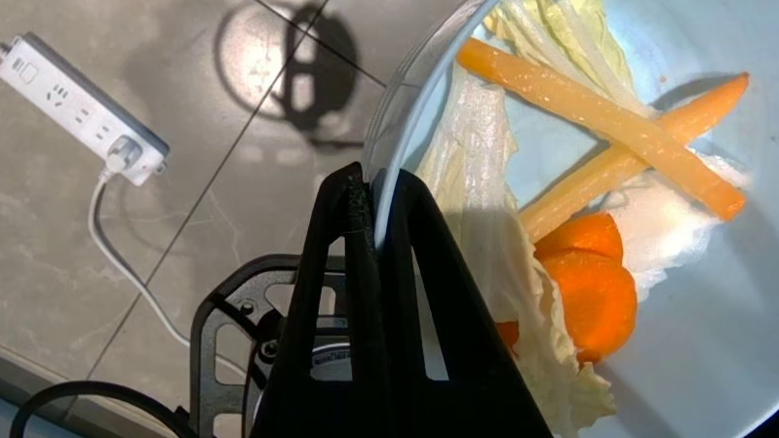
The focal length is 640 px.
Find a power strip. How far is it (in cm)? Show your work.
Location: (37, 71)
Edge pixels: (10, 50), (158, 172)
Size in the image = sqrt((158 - 10)^2 + (172 - 50)^2) = 192 px
Real size ≈ 21.4 cm
Distance = focal length * real size / size in the image = 640 * 21.4 / 192 = 71.3 cm
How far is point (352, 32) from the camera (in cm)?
74.8
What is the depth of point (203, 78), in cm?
76.4
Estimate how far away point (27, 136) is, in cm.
78.6
